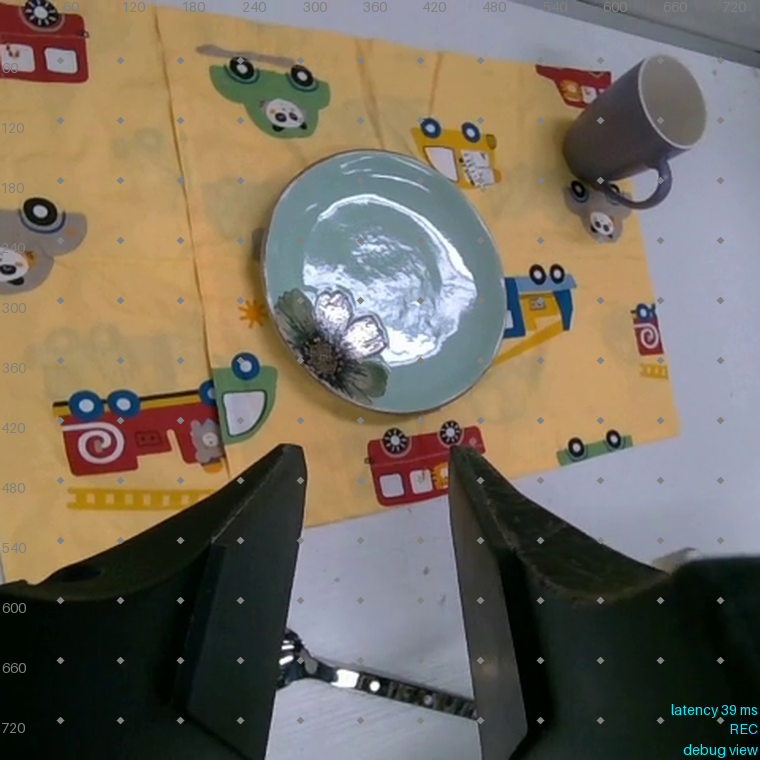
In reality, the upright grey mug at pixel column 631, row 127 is 0.083 metres wide.
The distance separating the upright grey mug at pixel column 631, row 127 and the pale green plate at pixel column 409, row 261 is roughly 0.216 metres.
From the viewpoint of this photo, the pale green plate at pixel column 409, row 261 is 0.474 metres away.
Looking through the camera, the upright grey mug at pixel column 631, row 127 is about 0.500 metres away.
